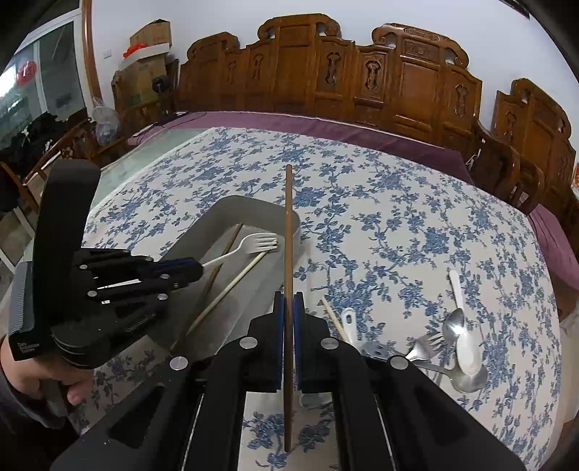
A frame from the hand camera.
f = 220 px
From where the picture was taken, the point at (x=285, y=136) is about 58.6 centimetres away.
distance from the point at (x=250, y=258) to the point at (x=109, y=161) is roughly 178.0 centimetres
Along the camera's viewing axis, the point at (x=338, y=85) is 95.2 centimetres out.
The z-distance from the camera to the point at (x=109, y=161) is 123.2 centimetres.
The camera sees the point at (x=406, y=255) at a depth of 28.4 centimetres.
